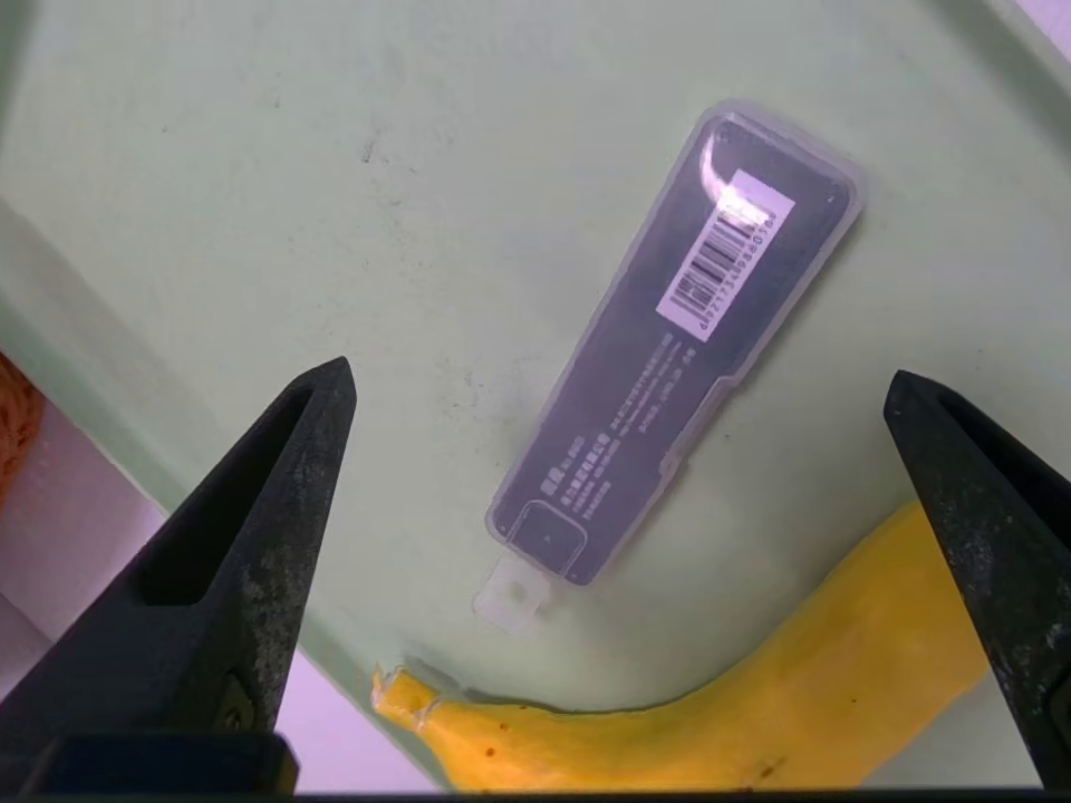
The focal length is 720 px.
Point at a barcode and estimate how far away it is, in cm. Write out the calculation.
Location: (750, 210)
Edge pixels: (678, 323), (766, 185)
Span in the image = √((766 - 678)² + (323 - 185)²) = 164 px
Physical span ≈ 3.3 cm
Distance = focal length × physical span / span in the image = 720 × 3.3 / 164 = 14.5 cm
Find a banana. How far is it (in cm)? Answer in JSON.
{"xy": [814, 709], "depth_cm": 15.7}
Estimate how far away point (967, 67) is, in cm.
13.1
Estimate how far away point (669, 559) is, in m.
0.198
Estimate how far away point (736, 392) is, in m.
0.172
